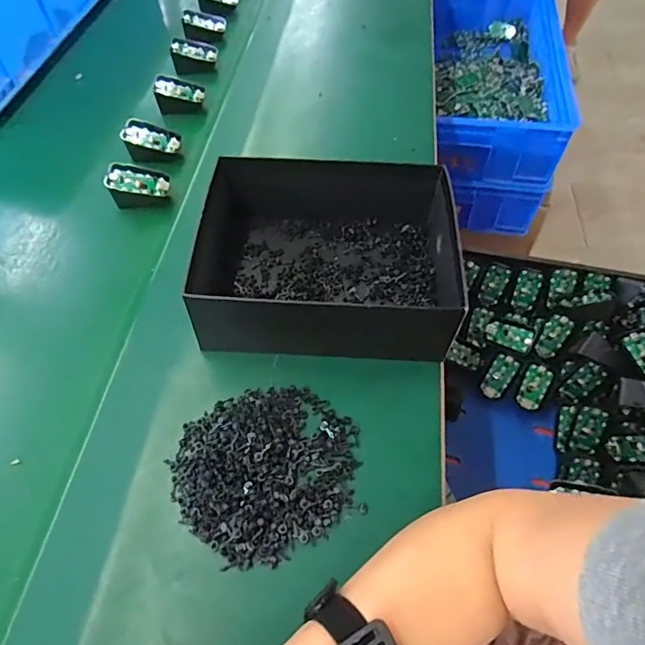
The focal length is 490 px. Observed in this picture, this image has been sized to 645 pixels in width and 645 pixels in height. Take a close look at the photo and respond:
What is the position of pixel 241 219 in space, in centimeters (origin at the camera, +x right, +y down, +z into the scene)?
(-8.9, -11.4, 53.6)

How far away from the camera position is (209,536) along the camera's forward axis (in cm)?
36.5

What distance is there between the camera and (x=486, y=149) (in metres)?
0.91

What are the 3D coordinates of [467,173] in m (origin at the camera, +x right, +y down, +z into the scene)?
(0.284, -0.294, 0.965)

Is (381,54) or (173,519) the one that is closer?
(173,519)

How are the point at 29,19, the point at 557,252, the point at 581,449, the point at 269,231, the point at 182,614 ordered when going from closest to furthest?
the point at 182,614, the point at 269,231, the point at 581,449, the point at 29,19, the point at 557,252

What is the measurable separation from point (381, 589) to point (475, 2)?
53.03 inches

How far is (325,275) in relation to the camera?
505 mm

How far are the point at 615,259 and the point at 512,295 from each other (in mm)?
957

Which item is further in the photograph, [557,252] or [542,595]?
[557,252]

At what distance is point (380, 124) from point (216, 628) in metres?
0.60

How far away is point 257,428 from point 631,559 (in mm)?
265

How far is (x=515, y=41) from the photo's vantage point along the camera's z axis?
3.795 feet

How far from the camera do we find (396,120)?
658 millimetres

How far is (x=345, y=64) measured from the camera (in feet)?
2.42

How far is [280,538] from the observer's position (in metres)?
0.37

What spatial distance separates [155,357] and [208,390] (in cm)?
6.4

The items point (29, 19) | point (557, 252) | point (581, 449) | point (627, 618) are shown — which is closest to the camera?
point (627, 618)

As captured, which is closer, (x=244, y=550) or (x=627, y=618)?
(x=627, y=618)

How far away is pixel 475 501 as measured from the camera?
330 mm

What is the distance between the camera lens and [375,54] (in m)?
0.75

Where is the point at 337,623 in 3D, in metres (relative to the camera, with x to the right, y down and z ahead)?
(0.008, 0.173, 0.283)

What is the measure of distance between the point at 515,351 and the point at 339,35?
565mm
